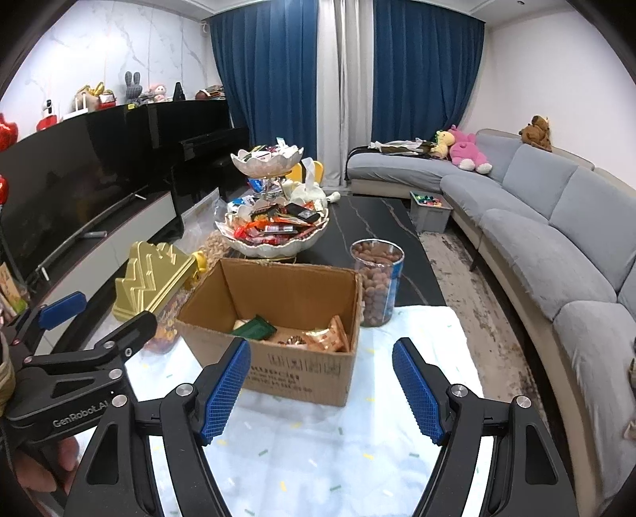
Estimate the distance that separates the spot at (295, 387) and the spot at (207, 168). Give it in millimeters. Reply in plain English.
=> Between the spot at (295, 387) and the spot at (207, 168), the distance is 2028 millimeters.
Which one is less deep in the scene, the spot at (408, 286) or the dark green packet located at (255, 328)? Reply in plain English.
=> Of the spot at (408, 286) and the dark green packet located at (255, 328), the one in front from the camera's view is the dark green packet located at (255, 328).
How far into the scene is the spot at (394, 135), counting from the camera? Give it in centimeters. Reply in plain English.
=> The spot at (394, 135) sits 222.5 centimeters from the camera.
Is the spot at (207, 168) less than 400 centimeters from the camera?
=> yep
